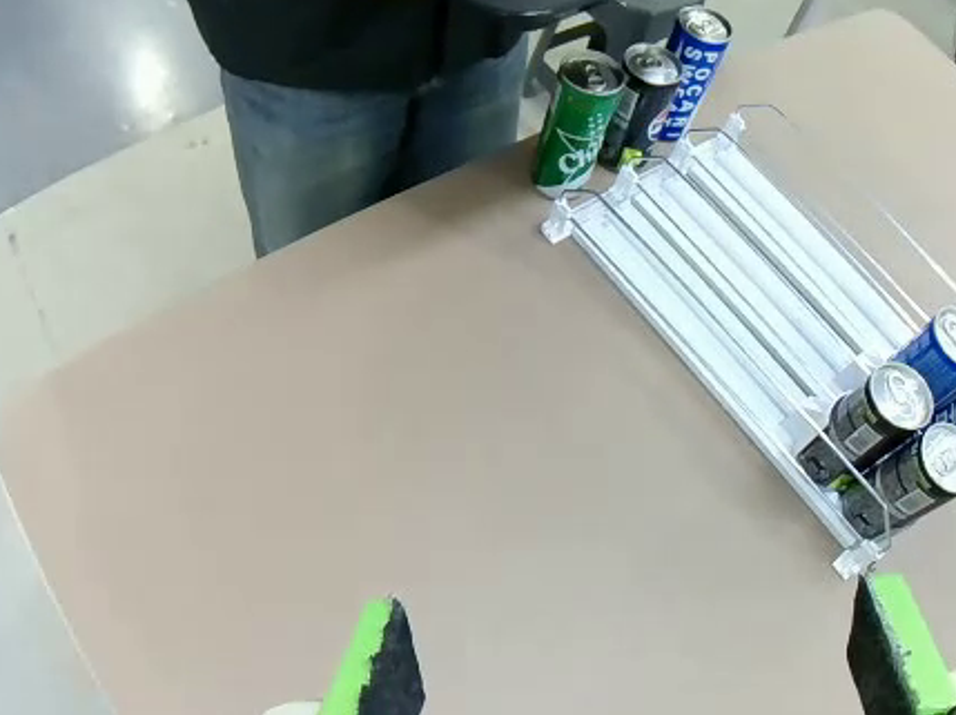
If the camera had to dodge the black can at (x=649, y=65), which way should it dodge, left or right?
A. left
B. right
A
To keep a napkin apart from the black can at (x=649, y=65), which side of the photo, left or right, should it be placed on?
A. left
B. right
A
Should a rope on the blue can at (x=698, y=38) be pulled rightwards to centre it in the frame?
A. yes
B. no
B
